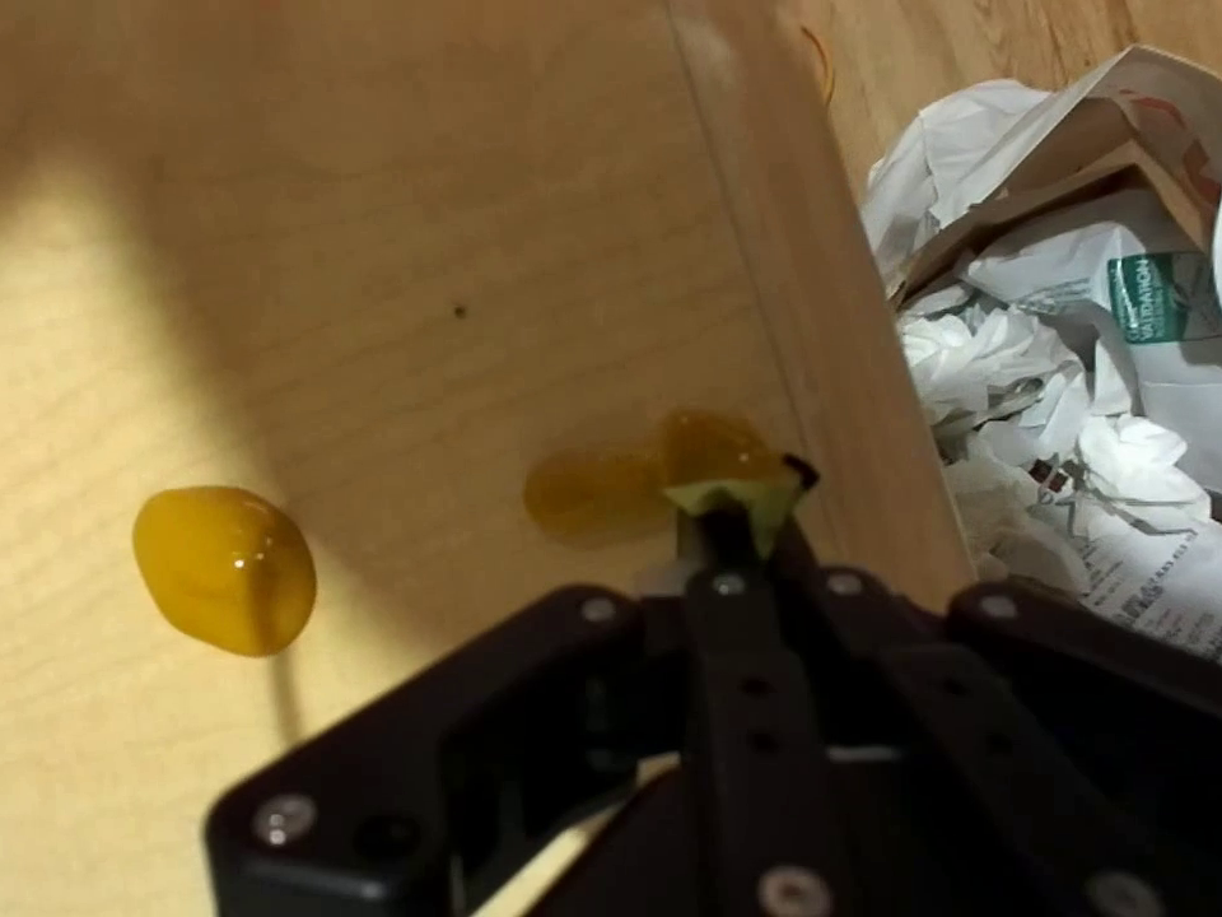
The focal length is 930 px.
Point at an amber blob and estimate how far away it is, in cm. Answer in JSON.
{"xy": [223, 552], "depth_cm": 21.4}
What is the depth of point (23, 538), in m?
0.236
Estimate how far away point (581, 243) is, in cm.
19.6
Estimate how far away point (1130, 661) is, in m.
0.110
